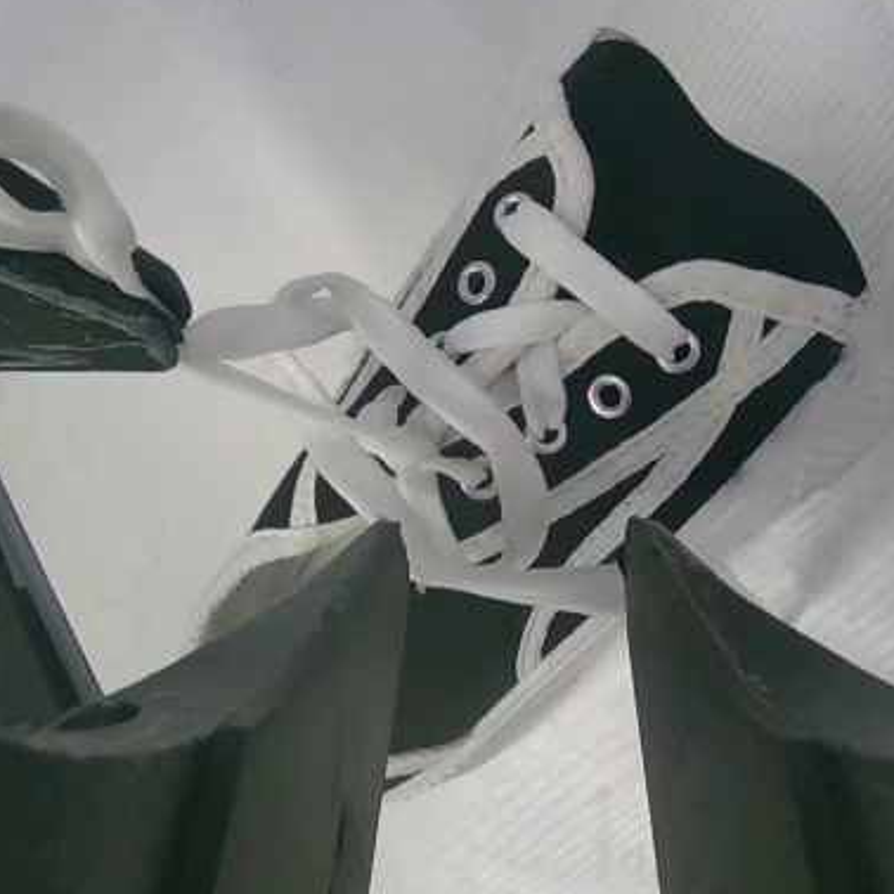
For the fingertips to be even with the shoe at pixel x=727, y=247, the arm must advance 5.0 cm.
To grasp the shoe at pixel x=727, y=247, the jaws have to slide right.
